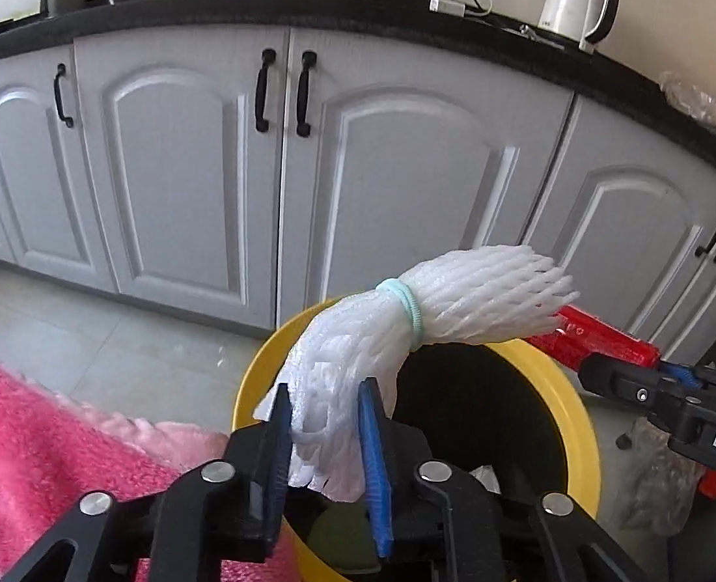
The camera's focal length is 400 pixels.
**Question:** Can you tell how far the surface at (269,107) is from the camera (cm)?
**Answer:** 52.6 centimetres

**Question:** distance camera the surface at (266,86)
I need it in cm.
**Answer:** 50.2 centimetres

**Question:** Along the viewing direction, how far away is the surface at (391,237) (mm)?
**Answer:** 646 millimetres

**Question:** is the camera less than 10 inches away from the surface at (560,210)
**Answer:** no

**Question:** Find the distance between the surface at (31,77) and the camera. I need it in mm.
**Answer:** 487 millimetres

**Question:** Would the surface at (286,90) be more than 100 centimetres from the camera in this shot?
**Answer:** no

